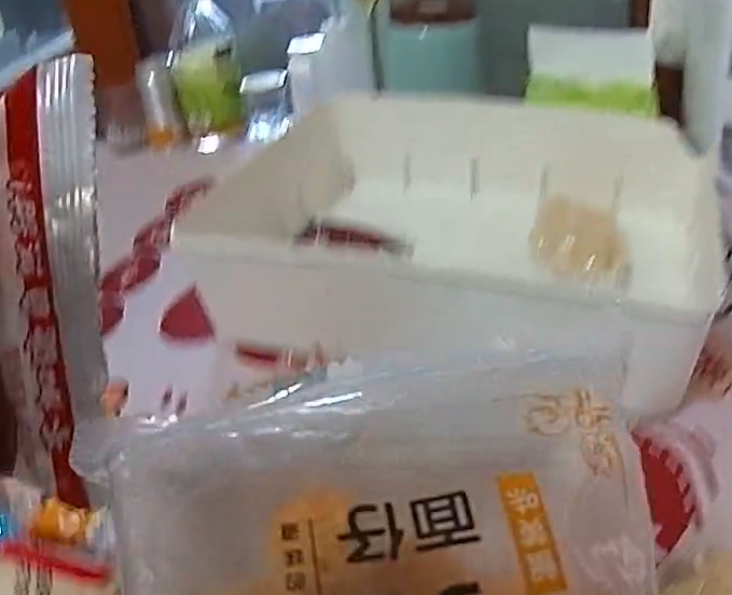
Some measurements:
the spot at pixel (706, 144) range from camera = 0.544 m.
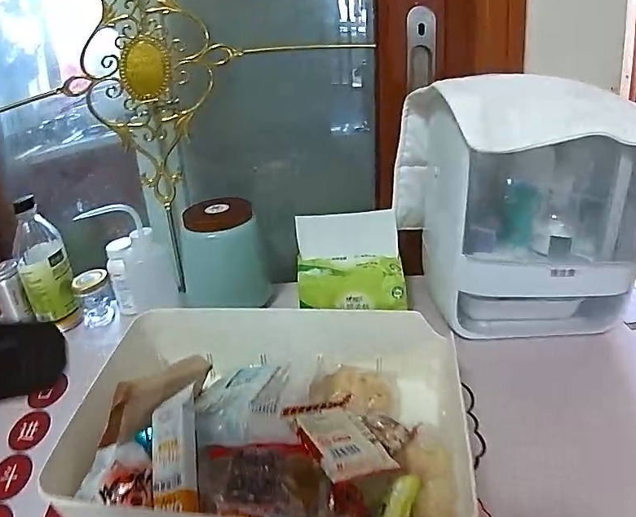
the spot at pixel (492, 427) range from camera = 0.443 m.
